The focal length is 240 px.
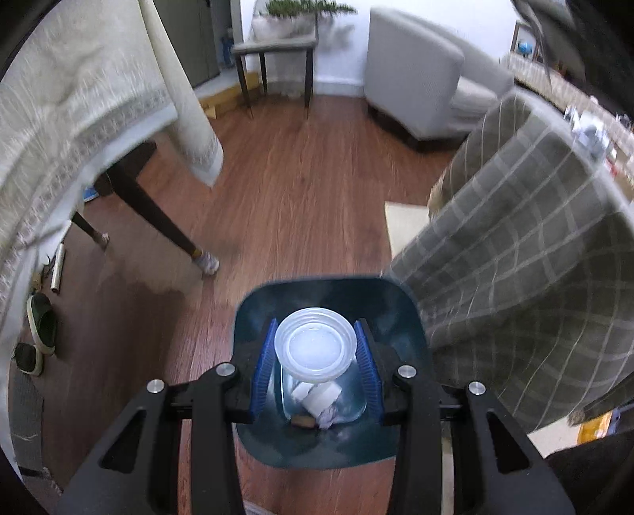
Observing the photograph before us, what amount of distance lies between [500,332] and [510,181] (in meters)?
0.206

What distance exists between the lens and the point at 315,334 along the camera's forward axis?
119 mm

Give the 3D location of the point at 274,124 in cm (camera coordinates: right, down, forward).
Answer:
(-20.8, -69.5, 107.4)

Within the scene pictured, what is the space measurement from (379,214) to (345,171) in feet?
0.773

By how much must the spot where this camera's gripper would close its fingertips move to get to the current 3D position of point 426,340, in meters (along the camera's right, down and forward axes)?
(0.130, 0.057, 0.123)

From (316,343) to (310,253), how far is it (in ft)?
1.804

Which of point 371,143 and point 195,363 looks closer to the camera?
point 195,363

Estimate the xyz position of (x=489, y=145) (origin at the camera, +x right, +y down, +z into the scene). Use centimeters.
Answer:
(25.2, -17.0, 25.4)

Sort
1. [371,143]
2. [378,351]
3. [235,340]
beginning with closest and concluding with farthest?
[378,351]
[235,340]
[371,143]

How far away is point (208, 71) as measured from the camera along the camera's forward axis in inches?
66.11

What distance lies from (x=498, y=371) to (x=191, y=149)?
58.8cm

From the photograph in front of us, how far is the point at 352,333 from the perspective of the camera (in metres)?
0.122

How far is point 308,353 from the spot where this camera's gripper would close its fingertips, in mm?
19

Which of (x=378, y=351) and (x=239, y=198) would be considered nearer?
(x=378, y=351)

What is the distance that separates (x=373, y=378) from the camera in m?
0.077

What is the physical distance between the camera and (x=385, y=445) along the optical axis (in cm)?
23.5

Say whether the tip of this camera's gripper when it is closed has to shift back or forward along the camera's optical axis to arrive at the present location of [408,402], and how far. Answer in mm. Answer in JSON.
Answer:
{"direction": "back", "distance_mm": 69}

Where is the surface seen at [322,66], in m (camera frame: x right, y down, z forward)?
(0.048, -1.258, 1.186)

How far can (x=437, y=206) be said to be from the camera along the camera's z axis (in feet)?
1.402

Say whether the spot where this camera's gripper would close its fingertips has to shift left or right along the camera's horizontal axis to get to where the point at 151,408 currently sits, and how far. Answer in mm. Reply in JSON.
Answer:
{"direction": "left", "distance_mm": 49}

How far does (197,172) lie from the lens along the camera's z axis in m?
0.359

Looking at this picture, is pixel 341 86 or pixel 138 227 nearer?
pixel 138 227

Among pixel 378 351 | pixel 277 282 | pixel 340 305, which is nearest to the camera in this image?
pixel 378 351

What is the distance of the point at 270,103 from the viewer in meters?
1.249

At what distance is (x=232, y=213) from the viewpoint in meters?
0.744

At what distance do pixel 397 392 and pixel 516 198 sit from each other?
240 millimetres

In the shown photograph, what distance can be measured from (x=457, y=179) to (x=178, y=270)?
0.720m
